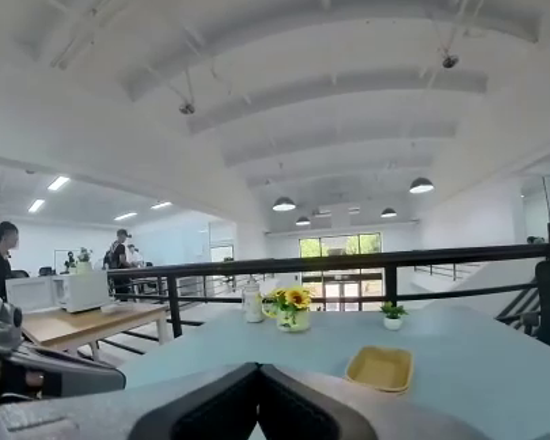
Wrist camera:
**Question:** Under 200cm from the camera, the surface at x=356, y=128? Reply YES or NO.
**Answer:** NO

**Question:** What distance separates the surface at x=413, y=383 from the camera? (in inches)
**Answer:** 11.7in

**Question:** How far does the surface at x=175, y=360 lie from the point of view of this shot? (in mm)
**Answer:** 459mm

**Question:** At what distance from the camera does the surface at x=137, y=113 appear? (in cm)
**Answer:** 305.7cm

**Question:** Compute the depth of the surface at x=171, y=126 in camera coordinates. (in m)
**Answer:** 3.607m

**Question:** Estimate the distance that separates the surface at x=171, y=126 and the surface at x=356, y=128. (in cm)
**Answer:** 365.7cm

